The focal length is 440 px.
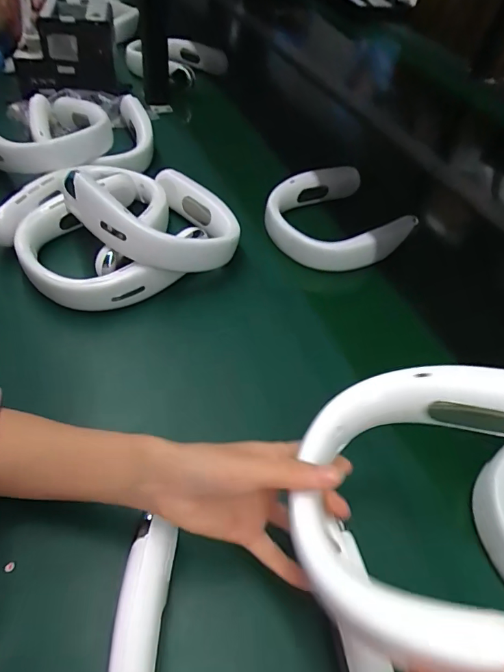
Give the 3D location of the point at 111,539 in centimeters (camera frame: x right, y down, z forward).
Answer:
(-12.1, 17.5, 37.6)

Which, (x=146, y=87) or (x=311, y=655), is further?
(x=146, y=87)

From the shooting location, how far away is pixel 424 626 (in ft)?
0.688

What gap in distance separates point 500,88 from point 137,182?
3.608ft

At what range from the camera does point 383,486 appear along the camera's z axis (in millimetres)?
427

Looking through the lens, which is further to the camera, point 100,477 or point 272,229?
point 272,229

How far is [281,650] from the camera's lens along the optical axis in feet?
1.051

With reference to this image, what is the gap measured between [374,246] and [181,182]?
28.5 centimetres

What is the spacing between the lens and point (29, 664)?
316 millimetres

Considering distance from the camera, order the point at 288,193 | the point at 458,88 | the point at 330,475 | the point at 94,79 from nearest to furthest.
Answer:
the point at 330,475 < the point at 288,193 < the point at 94,79 < the point at 458,88

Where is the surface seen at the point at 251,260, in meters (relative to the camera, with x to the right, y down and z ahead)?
(-0.001, -0.108, 0.628)

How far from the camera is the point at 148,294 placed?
528 millimetres

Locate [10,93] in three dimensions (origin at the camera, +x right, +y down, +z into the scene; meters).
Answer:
(-0.462, -0.464, 0.821)

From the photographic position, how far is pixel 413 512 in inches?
16.58

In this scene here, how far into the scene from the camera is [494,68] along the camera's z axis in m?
1.222

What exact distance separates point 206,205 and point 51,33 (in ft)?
1.541

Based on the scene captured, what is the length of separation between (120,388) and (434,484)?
1.250 feet

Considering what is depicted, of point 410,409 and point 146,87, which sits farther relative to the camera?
point 146,87

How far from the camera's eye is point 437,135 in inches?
54.43

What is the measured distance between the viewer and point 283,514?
332mm

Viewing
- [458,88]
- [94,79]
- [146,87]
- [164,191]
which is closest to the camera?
[164,191]

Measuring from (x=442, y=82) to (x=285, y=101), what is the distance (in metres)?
0.517

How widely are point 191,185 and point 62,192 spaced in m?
0.174
